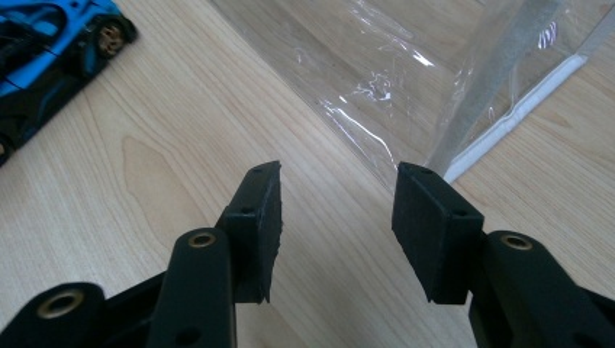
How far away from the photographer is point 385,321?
0.441ft

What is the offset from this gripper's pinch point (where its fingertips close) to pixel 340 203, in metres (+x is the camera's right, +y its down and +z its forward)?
(0.008, 0.009, 0.048)

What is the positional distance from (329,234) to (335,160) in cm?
4.3

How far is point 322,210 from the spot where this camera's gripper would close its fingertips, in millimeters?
47

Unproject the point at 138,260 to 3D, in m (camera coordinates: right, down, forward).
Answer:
(-0.074, 0.038, 0.138)

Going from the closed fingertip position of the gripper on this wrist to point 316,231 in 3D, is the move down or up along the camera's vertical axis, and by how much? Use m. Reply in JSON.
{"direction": "down", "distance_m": 0.021}

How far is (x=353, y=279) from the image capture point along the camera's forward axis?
14.2 cm

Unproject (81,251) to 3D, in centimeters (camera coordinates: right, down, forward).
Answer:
(-9.9, 3.4, 13.7)

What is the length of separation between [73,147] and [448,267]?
7.19 inches

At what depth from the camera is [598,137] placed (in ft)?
0.653

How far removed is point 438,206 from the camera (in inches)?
2.99

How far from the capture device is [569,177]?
181 mm

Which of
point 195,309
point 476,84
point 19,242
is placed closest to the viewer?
point 195,309

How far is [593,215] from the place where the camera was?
0.557 ft

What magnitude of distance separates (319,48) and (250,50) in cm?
4.8

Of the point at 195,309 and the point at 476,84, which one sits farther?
the point at 476,84

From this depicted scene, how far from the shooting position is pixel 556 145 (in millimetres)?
192

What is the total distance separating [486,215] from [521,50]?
0.103 meters

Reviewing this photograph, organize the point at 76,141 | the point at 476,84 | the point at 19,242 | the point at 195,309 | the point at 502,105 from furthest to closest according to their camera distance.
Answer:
the point at 502,105 > the point at 76,141 > the point at 19,242 > the point at 476,84 > the point at 195,309

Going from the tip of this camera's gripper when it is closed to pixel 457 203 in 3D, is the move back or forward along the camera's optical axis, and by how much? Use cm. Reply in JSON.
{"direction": "back", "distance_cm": 3.6}

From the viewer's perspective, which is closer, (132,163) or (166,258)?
(166,258)

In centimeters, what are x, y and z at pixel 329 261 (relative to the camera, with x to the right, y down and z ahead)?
(1.1, 4.1, 14.5)

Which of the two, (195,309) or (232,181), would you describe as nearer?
(195,309)

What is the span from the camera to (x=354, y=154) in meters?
0.177

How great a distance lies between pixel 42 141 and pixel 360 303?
179 mm

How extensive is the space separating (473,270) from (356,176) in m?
0.099

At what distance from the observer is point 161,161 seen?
0.163 metres
